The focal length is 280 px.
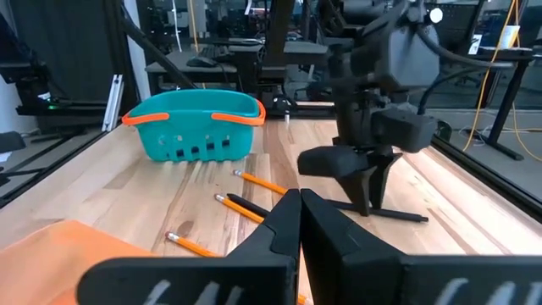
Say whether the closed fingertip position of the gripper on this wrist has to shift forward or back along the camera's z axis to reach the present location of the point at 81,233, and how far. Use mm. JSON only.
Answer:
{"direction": "forward", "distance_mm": 135}

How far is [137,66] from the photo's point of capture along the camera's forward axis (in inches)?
27.99

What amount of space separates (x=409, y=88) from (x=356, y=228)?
0.248 m

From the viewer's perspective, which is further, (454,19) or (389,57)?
(454,19)

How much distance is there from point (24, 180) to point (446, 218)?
24.57 inches

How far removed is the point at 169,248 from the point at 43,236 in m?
0.116

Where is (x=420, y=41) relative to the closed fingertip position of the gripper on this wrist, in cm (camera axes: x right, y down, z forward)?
(13.3, -12.8, 16.0)

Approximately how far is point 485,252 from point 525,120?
436.0 cm

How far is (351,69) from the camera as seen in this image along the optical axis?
33.0cm

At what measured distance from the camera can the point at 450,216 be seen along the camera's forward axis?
0.382m

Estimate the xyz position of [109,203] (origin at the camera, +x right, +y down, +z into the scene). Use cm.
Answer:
(-23.0, 7.1, 37.9)

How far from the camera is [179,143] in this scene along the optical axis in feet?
1.533

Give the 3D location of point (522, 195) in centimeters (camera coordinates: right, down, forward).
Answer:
(37.3, 6.4, 40.9)

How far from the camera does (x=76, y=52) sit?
194.6cm

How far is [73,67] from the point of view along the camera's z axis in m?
1.990

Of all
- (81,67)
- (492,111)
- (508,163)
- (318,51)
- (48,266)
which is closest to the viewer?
(48,266)

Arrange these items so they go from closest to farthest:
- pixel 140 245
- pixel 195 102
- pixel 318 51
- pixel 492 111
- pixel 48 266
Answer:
1. pixel 48 266
2. pixel 140 245
3. pixel 195 102
4. pixel 318 51
5. pixel 492 111

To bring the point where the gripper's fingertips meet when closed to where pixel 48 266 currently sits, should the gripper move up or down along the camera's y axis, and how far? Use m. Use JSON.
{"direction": "down", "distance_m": 0.083}

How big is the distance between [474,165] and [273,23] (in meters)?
0.478

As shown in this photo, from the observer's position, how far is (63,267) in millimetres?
252

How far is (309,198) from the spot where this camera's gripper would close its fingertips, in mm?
15

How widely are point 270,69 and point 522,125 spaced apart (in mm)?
4071

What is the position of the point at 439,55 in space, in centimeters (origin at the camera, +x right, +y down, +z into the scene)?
(16.3, -9.7, 26.9)

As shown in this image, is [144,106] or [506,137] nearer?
[144,106]

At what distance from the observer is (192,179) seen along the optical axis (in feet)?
1.469

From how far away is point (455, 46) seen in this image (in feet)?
6.897

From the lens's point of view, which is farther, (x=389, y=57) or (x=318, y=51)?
(x=318, y=51)
